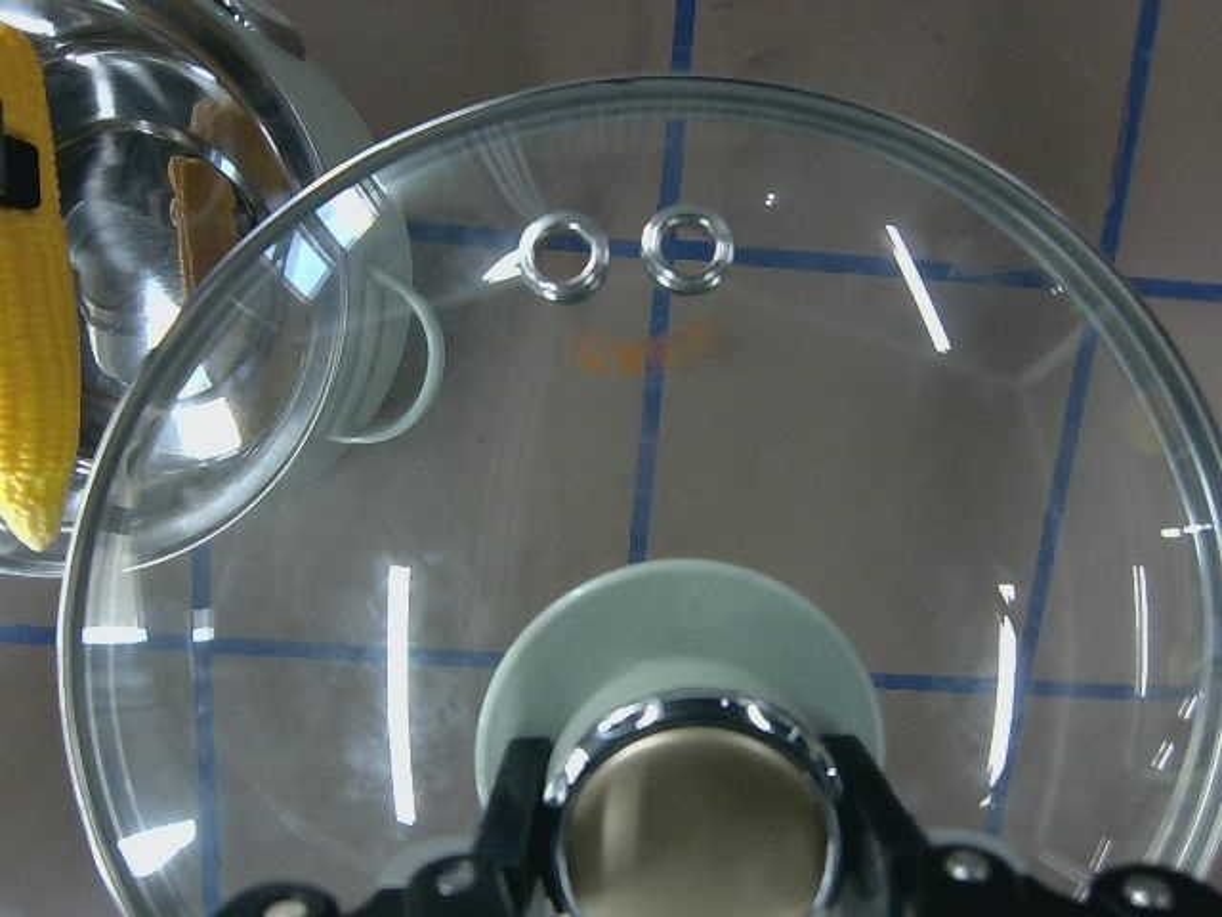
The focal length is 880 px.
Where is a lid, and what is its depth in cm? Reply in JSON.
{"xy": [379, 463], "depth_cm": 43.8}
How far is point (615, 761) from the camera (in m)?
0.13
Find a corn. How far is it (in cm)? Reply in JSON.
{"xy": [41, 358], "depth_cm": 30.8}
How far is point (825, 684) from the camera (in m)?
0.15
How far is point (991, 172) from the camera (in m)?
0.18
